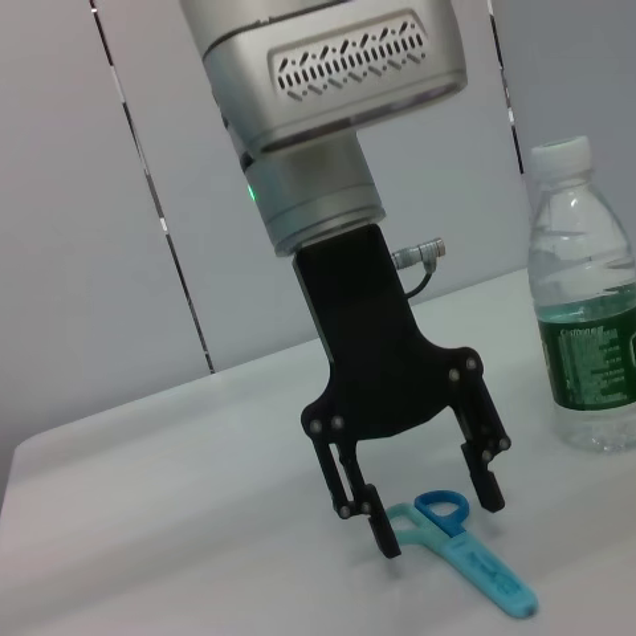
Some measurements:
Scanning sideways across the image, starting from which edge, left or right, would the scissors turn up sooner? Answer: Right.
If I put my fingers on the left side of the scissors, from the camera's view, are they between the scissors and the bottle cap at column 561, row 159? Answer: No.
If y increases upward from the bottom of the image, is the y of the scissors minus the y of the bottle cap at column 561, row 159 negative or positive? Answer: Negative.
